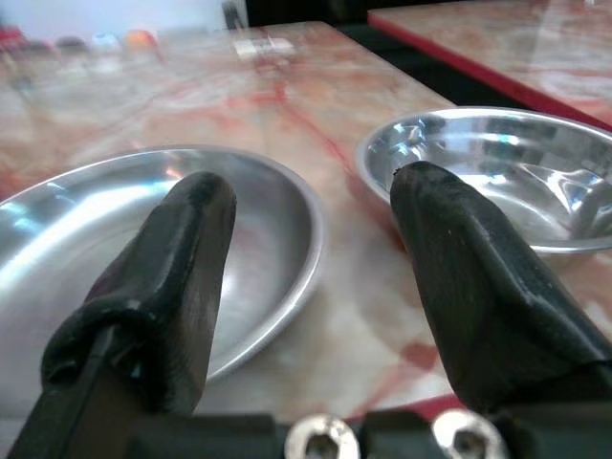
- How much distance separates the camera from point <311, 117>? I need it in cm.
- Close to 39.4 cm.
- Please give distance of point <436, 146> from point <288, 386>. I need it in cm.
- They're about 17.1 cm apart.
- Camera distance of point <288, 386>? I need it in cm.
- Looks like 15.0 cm.
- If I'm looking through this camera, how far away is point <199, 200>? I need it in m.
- 0.076 m or so.
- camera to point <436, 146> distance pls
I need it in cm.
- Roughly 24.2 cm.
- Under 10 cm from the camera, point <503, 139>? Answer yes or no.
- No
